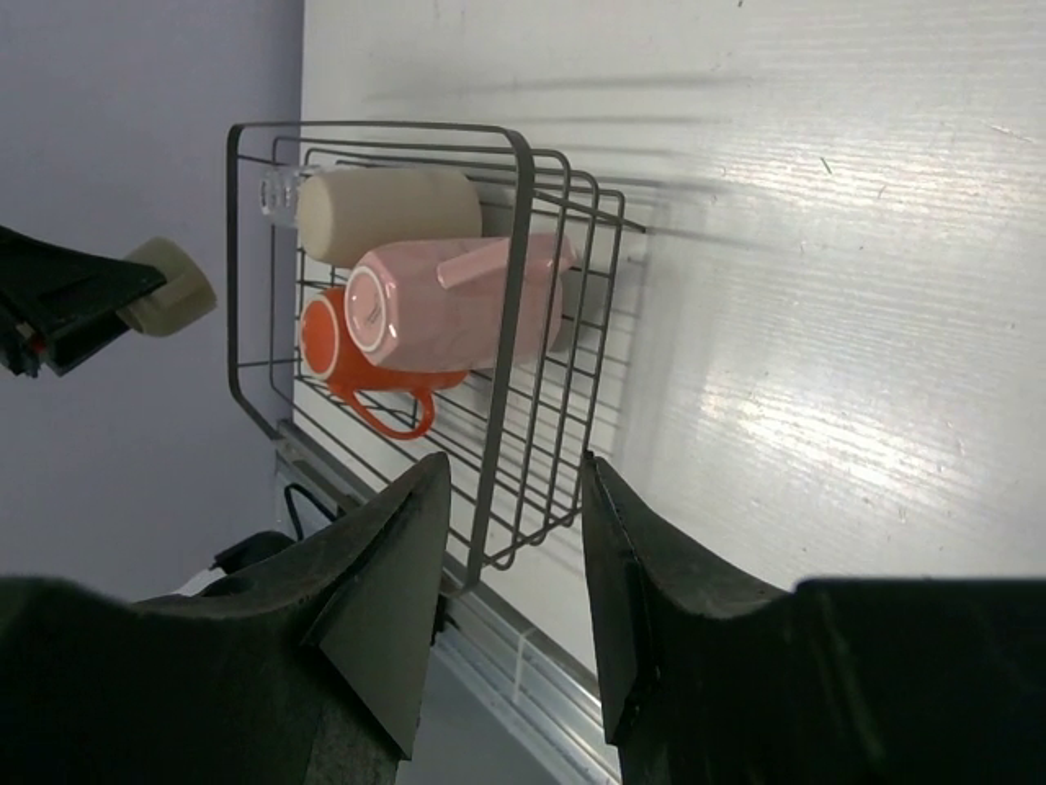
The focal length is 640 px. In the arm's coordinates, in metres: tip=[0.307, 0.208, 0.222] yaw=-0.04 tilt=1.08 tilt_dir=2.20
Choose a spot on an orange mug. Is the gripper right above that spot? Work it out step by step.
Orange mug: at (332, 355)
Going straight down, the gripper lands at: (883, 396)
Gap right in the image ≈ -0.283 m
Gap up in the image ≈ 0.010 m
Image right, in the arm's axes = (cos(yaw), sin(yaw)) = (cos(-0.04), sin(-0.04)) = (0.999, -0.040)
Image up, in the arm's axes = (-sin(yaw), cos(yaw)) = (0.040, 0.999)
Move = gap right × image right + gap up × image up = -0.283 × (0.999, -0.040) + 0.010 × (0.040, 0.999) = (-0.282, 0.021) m
New position = tip + move = (0.307, 0.208) + (-0.282, 0.021) = (0.025, 0.229) m
Length of the move = √((-0.282)² + 0.021²) = 0.283 m
Lined up (within 0.02 m)? 0.283 ≥ 0.02, so no
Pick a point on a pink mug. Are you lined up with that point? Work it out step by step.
Pink mug: at (422, 298)
Going straight down, the gripper lands at: (883, 396)
Gap right in the image ≈ -0.184 m
Gap up in the image ≈ 0.044 m
Image right, in the arm's axes = (cos(yaw), sin(yaw)) = (cos(-0.04), sin(-0.04)) = (0.999, -0.040)
Image up, in the arm's axes = (-sin(yaw), cos(yaw)) = (0.040, 0.999)
Move = gap right × image right + gap up × image up = -0.184 × (0.999, -0.040) + 0.044 × (0.040, 0.999) = (-0.182, 0.051) m
New position = tip + move = (0.307, 0.208) + (-0.182, 0.051) = (0.125, 0.259) m
Length of the move = √((-0.182)² + 0.051²) = 0.189 m
Lined up (within 0.02 m)? 0.189 ≥ 0.02, so no
